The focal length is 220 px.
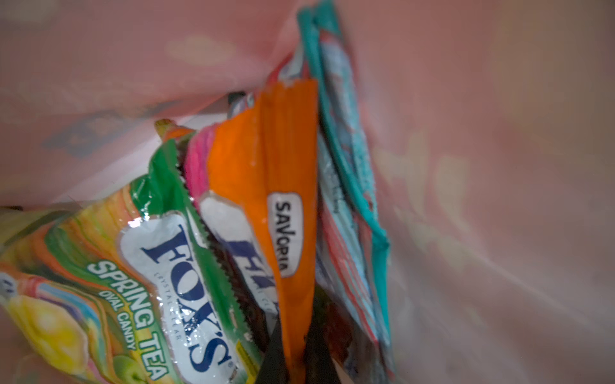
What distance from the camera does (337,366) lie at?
106mm

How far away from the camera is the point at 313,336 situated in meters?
0.078

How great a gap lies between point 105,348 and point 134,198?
0.076m

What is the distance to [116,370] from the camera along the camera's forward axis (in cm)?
11.2

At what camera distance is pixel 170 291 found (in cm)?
11.1

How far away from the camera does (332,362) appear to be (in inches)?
2.66

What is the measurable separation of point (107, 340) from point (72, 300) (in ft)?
0.083

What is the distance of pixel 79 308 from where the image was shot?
10.7 cm

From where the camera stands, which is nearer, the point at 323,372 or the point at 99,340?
the point at 323,372

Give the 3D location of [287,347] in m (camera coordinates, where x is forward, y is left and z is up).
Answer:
(0.076, 0.003, -0.046)

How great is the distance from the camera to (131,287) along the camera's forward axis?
0.110 meters

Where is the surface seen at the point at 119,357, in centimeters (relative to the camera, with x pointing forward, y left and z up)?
(11.1, 9.2, -7.3)

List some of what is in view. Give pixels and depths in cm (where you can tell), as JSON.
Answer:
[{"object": "orange packet", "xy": [266, 172]}, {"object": "green packet", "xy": [160, 266], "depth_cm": 10.8}, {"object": "blue packet", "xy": [346, 186]}]

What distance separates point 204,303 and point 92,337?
0.057m

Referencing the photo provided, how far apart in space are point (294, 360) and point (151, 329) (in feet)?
0.269

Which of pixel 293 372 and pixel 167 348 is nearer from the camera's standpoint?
pixel 293 372

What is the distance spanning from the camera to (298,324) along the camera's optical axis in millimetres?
80
